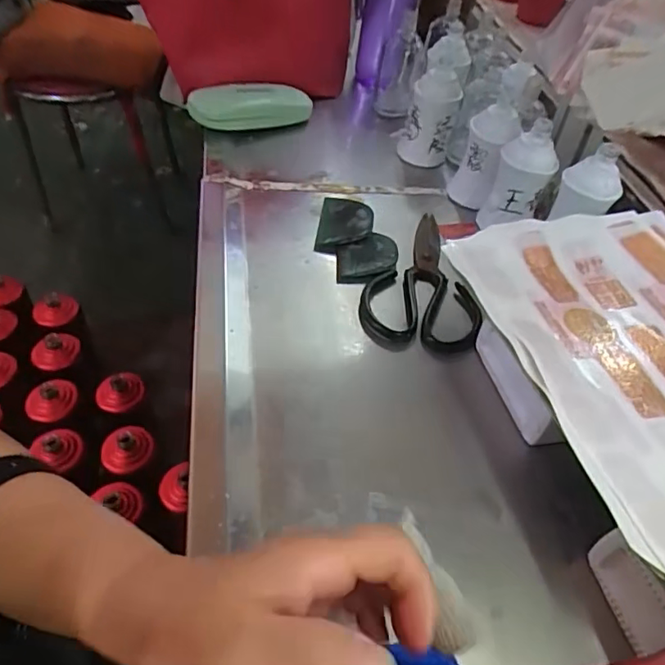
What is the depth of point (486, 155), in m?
0.580
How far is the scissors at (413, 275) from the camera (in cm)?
52.2
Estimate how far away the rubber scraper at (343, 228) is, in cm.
56.7
